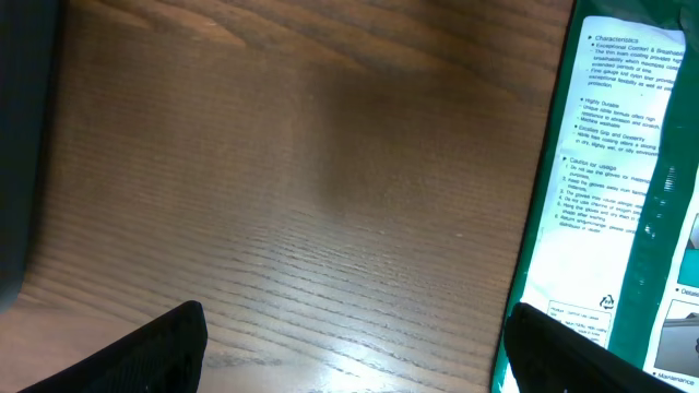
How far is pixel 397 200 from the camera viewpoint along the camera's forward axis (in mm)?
207

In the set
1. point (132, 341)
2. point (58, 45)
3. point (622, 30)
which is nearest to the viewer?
point (132, 341)

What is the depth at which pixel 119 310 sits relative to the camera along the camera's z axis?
0.217 meters

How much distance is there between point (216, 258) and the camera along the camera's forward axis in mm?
213

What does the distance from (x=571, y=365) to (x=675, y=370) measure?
0.190 metres

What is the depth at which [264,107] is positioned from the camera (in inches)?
8.19

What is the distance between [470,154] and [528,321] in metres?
0.134

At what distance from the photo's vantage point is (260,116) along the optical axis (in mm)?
208

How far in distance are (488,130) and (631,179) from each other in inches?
3.07

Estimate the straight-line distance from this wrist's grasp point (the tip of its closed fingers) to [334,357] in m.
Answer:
0.132

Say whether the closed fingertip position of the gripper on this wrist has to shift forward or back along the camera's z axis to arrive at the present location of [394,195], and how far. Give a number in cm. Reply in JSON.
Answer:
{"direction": "forward", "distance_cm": 11.1}

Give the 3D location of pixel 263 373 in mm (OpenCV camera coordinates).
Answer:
(-54, 107, 214)

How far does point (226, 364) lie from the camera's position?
8.46 inches

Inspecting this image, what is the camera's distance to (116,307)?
8.55 inches

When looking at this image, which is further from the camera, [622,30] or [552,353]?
[622,30]

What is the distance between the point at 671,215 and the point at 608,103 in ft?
0.221

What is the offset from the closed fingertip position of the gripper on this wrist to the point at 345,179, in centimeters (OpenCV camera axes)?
(-0.3, -4.4, 11.2)

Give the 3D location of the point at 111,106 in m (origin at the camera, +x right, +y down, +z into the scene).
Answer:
(-0.145, -0.055, 0.212)

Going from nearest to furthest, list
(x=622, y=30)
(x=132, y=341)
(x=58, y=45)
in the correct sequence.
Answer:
1. (x=132, y=341)
2. (x=622, y=30)
3. (x=58, y=45)

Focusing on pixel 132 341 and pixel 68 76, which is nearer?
pixel 132 341

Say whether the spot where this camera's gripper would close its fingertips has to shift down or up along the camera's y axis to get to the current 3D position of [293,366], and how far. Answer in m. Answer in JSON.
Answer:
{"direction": "down", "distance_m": 0.068}

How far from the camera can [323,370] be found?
0.212 meters

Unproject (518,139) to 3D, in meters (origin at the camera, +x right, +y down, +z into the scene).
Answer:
(0.095, -0.033, 0.202)

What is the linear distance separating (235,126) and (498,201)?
0.160 metres

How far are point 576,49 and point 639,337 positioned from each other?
16.1 centimetres

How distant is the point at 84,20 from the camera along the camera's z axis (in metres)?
0.211
